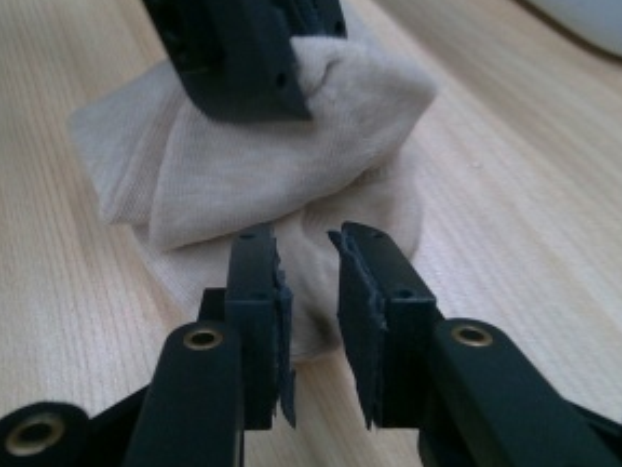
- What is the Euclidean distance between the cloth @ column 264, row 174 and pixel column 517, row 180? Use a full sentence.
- As the crow flies, the cloth @ column 264, row 174 to pixel column 517, row 180 is 8.5 cm.
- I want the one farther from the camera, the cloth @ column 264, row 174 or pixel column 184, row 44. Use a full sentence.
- Of the pair the cloth @ column 264, row 174 and pixel column 184, row 44, the one farther out is the cloth @ column 264, row 174.
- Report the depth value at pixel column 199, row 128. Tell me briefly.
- The depth of pixel column 199, row 128 is 10.3 cm.
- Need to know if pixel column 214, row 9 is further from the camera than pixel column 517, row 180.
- No.
